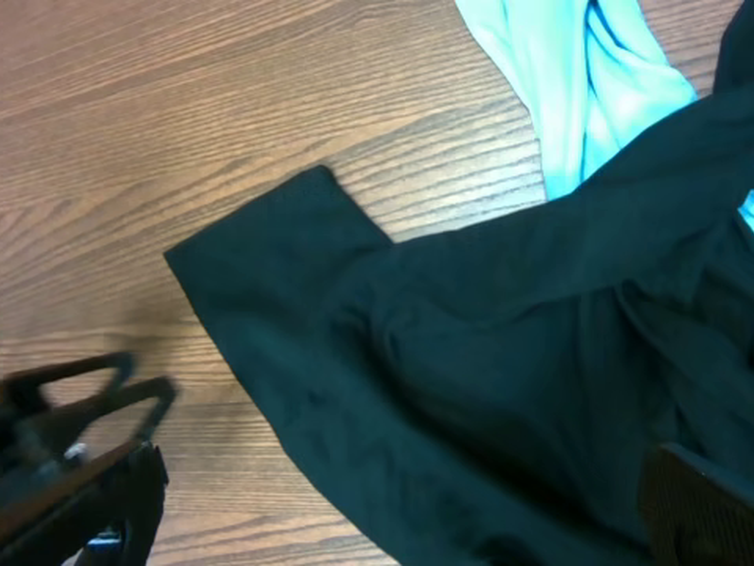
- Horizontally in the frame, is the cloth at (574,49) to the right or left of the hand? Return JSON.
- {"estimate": "right"}
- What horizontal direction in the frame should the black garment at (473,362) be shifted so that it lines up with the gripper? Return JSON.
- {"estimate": "left"}
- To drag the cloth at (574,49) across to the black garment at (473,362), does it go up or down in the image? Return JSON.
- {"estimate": "down"}
